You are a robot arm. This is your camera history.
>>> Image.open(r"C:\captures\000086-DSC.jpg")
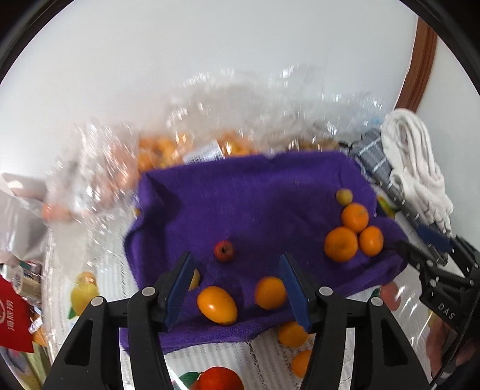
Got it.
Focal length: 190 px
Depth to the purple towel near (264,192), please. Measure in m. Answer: 0.257
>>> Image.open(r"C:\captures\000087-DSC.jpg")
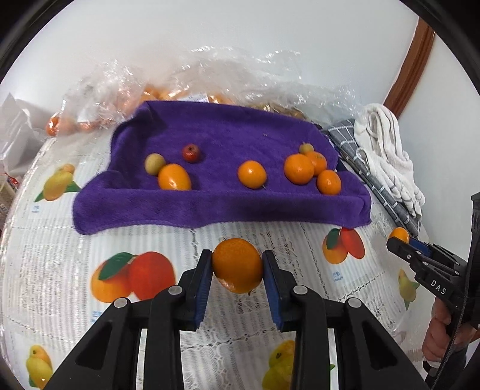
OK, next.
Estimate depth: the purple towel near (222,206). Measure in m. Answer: 0.169
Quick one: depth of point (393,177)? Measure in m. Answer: 0.273
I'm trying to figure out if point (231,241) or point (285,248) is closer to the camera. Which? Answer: point (231,241)
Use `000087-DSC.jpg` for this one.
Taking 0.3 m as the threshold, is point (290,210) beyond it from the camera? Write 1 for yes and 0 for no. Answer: 0
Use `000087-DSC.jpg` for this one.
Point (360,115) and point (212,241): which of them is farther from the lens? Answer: point (360,115)
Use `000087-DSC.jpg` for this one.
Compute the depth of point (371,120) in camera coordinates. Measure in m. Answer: 0.326
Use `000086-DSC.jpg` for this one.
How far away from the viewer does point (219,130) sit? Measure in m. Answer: 0.256
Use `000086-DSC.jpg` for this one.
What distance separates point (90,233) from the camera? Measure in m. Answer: 0.204
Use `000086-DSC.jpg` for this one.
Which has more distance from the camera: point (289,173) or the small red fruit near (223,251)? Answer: point (289,173)
